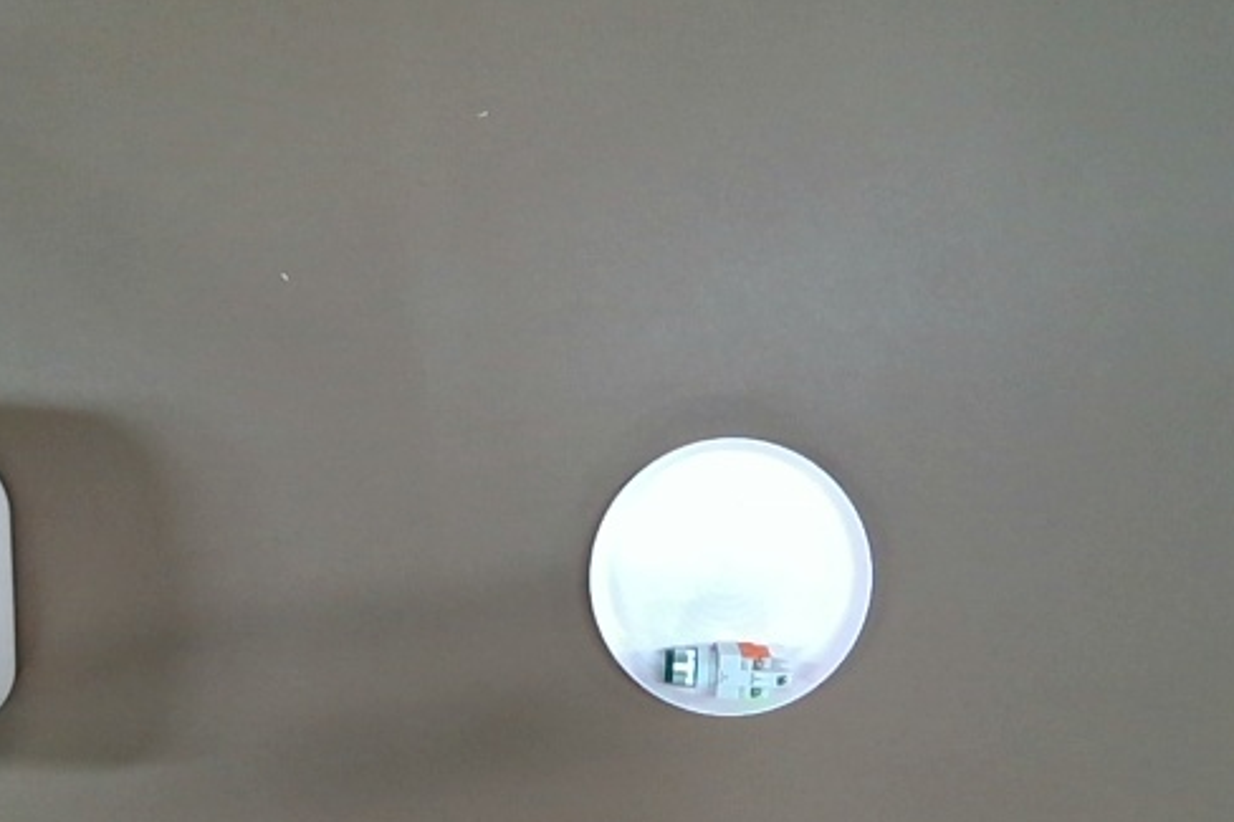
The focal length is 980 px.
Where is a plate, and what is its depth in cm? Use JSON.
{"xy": [729, 539], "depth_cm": 65.6}
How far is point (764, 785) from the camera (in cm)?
68.1
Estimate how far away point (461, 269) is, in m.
0.64
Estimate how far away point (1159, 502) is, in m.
0.64
